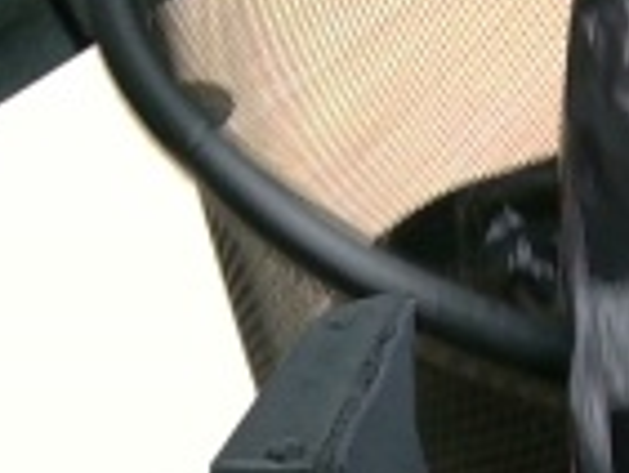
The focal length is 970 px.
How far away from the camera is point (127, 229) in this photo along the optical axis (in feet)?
1.754

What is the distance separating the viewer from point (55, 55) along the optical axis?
1787 mm

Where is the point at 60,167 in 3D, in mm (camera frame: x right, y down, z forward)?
(-131, -35, 574)

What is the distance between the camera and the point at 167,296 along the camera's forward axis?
49.9 cm

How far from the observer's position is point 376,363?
92 millimetres

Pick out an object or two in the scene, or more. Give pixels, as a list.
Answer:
- wastebasket [350, 78]

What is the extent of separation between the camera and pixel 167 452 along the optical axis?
435 millimetres

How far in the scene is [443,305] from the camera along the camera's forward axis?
138 mm

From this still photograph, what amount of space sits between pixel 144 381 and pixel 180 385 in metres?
0.016

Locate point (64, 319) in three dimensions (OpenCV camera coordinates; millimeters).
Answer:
(-113, 40, 495)

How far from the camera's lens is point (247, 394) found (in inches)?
17.77

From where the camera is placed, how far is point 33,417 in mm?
456
